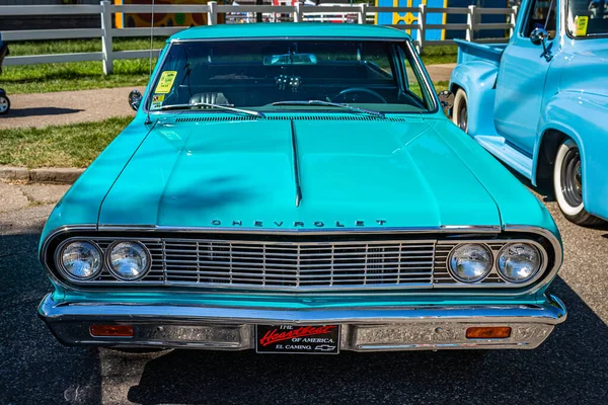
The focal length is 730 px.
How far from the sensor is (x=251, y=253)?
9.38 feet

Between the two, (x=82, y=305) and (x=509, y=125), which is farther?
(x=509, y=125)

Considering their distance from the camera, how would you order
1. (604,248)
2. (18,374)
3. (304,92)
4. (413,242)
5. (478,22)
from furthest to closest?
1. (478,22)
2. (604,248)
3. (304,92)
4. (18,374)
5. (413,242)

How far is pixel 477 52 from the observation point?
7758 mm

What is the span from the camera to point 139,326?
288 centimetres

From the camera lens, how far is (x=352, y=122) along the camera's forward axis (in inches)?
157

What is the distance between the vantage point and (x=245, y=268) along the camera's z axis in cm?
288

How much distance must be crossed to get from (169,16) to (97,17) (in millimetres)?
4552

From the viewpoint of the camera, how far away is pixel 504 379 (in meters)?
3.38

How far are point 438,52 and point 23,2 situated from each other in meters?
13.4

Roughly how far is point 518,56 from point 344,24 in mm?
2314

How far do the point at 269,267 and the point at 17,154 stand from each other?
527 centimetres

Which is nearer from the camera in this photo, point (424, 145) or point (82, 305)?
point (82, 305)

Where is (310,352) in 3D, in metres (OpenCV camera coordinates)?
(0.03, 0.60, 2.95)

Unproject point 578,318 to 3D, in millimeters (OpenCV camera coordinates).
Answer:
(1511, 640, 4039)

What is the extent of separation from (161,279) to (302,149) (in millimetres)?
991

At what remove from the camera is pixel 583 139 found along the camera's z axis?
4.95 metres

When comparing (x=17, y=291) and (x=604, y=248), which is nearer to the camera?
(x=17, y=291)

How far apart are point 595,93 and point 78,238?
3.87 metres

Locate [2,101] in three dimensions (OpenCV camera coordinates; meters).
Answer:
(-3.82, -1.28, 9.27)

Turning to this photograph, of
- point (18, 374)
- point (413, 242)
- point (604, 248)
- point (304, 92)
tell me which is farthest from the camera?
point (604, 248)

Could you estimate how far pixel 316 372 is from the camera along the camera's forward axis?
341 centimetres

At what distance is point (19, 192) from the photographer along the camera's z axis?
653 cm
